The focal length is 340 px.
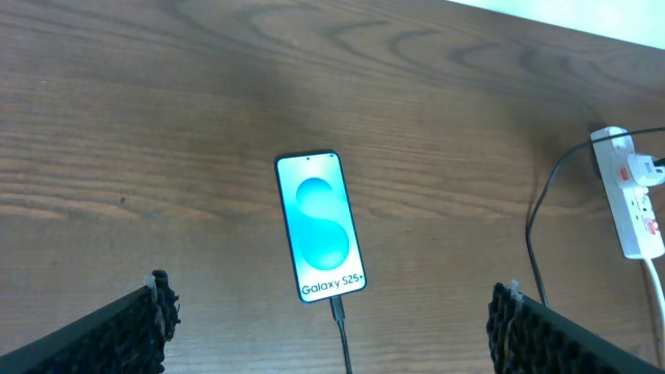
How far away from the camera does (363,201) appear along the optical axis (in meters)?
0.398

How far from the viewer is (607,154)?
516 millimetres

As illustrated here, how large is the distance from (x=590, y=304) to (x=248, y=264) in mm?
461

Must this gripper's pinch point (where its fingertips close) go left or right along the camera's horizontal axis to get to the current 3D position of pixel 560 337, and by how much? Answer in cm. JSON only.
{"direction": "right", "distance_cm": 4.9}

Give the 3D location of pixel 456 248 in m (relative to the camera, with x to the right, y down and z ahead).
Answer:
(0.151, 0.077, 0.419)

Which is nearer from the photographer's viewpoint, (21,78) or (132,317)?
(132,317)

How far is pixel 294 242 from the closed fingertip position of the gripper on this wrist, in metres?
0.264

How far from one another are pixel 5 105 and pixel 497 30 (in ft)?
2.131

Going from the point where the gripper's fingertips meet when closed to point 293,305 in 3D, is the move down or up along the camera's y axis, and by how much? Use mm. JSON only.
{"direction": "down", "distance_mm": 88}

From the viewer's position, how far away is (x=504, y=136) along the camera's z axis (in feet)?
1.620

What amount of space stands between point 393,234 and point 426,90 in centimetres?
21.3

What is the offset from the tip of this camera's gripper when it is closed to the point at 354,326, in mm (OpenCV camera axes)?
(21, 114, 262)

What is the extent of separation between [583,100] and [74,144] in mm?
729

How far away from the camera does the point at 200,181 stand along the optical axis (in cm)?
34.9

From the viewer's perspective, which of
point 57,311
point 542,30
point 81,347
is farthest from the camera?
point 542,30

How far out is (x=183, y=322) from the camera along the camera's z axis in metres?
0.312

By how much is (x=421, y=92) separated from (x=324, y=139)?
165 mm

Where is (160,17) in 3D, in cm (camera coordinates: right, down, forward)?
(-20.0, -19.5, 38.2)

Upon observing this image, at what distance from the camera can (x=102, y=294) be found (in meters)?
0.299

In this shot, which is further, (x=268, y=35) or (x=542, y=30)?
(x=542, y=30)

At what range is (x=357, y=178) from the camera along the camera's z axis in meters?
0.404

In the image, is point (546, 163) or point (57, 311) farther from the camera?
point (546, 163)

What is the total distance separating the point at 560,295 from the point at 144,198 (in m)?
0.520

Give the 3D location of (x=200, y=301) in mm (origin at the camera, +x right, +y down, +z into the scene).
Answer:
(-129, 109, 320)

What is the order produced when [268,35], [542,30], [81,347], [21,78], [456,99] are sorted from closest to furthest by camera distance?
[81,347] → [21,78] → [268,35] → [456,99] → [542,30]

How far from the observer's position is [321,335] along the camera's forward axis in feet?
1.133

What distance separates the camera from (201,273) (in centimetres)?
32.7
